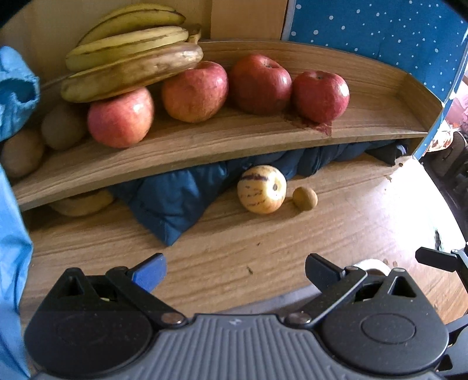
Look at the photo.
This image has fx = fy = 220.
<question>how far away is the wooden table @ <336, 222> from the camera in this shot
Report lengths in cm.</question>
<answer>approx. 23.1 cm</answer>
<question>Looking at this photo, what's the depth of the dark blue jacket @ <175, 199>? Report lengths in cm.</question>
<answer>approx. 20.0 cm</answer>
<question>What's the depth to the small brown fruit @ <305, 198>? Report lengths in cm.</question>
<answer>approx. 22.3 cm</answer>
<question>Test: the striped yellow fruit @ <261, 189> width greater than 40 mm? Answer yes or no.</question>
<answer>yes</answer>
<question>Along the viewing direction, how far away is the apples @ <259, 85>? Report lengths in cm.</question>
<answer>approx. 18.3 cm</answer>
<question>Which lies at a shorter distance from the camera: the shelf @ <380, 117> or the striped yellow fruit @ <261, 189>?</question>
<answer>the striped yellow fruit</answer>
